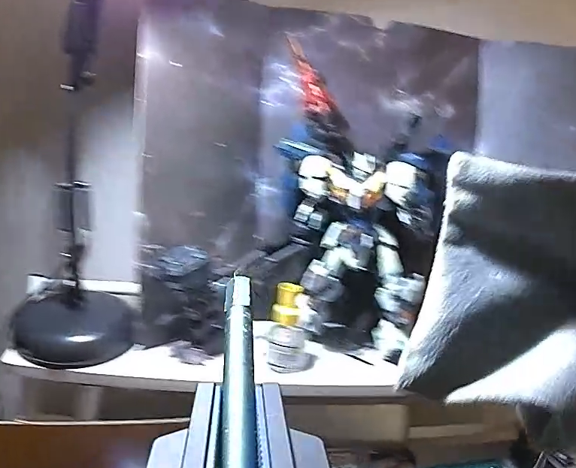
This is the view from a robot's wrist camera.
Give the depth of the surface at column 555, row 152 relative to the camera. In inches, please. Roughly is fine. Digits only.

20

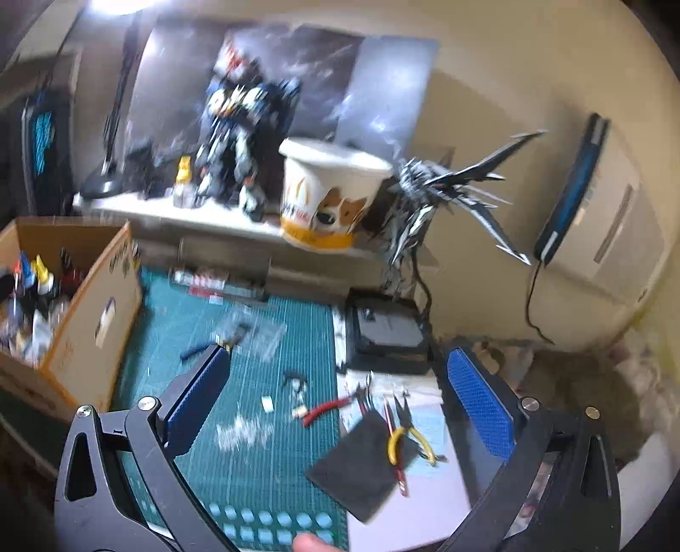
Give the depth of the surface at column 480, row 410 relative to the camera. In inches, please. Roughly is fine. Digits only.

3

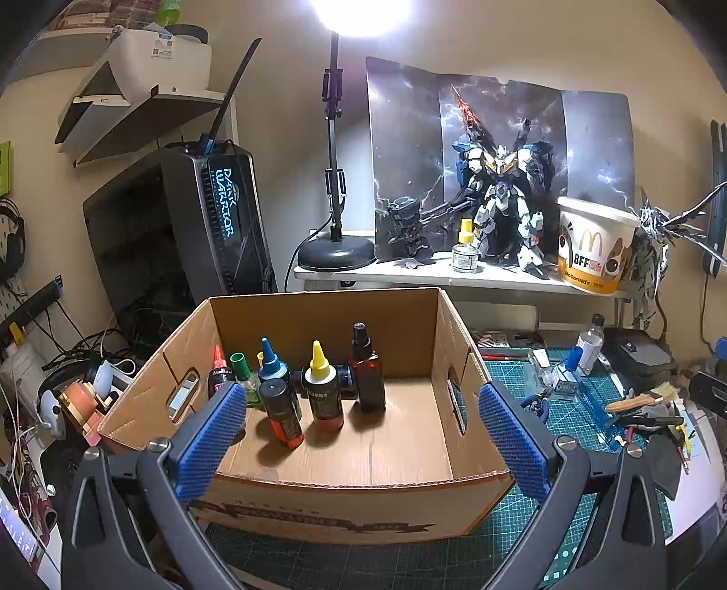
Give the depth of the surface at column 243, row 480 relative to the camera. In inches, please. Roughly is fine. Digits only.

5

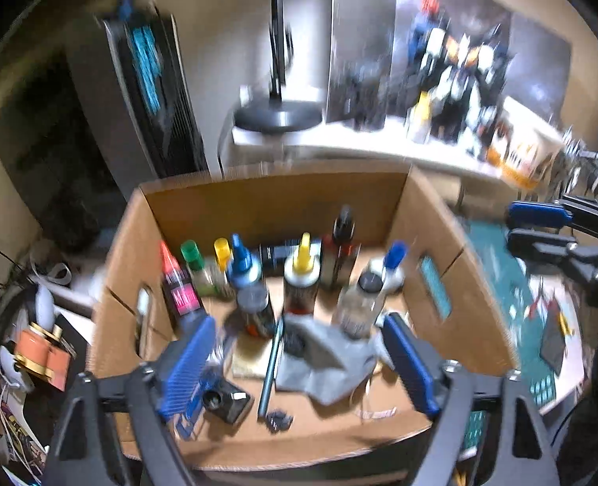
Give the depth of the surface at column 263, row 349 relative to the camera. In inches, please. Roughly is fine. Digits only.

11

